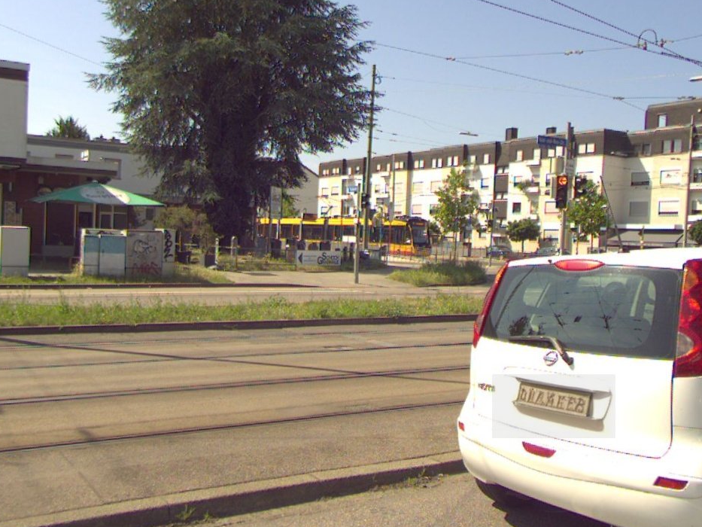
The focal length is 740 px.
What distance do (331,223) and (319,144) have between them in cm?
3458

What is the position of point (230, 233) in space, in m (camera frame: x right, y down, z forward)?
(-5.60, -1.34, 33.76)

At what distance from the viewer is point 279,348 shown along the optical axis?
9.46 meters

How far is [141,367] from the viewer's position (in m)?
7.73

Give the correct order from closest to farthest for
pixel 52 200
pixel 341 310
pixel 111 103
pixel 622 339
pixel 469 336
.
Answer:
pixel 622 339 < pixel 469 336 < pixel 341 310 < pixel 52 200 < pixel 111 103

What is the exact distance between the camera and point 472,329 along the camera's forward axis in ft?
14.3

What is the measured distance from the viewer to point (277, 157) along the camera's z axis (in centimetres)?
3866

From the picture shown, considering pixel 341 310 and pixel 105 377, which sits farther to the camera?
pixel 341 310

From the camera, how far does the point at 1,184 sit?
27.2 metres

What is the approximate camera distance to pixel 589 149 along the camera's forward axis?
245ft

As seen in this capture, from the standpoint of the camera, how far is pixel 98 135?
5642 centimetres

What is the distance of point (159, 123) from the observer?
35.8 metres

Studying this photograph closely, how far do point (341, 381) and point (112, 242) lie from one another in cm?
1601

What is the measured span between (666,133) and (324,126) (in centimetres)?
4572

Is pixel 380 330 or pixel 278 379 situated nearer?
pixel 278 379

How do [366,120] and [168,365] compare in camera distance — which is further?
[366,120]

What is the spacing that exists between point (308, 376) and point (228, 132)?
1210 inches

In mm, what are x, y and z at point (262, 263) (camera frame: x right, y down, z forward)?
(-3472, 22, 28675)

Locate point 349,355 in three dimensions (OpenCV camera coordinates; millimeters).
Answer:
(-38, 1087, 9165)

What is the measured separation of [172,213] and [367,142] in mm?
18514

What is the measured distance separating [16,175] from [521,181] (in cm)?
6099

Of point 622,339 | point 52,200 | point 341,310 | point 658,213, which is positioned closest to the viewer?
point 622,339

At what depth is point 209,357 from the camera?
863 cm
